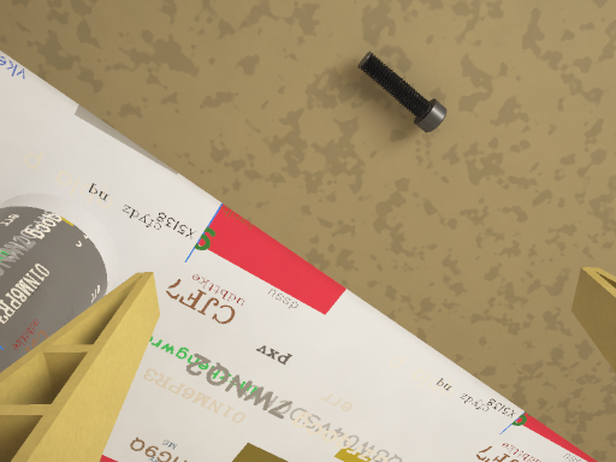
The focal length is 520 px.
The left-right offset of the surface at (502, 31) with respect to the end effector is 6.3 cm to the right.
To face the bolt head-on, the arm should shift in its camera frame up.
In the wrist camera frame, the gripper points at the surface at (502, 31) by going up.
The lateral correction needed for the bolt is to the right.
